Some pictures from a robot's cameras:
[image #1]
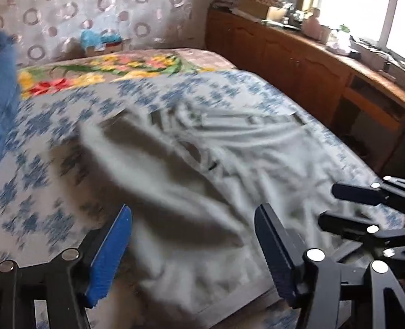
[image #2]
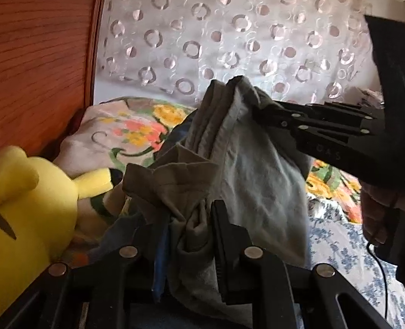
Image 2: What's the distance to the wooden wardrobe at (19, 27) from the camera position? 37.8 centimetres
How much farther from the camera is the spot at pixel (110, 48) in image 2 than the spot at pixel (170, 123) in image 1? 132.9 centimetres
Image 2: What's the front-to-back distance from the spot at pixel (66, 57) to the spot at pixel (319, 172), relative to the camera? 40.7 centimetres
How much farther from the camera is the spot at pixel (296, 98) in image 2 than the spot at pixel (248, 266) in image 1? 164.9 centimetres
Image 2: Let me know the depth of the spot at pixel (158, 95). 187.1 centimetres
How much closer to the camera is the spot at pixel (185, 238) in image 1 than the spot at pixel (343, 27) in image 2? 123.8 centimetres
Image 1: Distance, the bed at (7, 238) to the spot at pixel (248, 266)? 22.3 centimetres
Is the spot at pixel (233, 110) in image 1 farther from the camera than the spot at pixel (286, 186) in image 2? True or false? True
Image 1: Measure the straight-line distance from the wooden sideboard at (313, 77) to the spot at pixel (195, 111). 124.6 centimetres
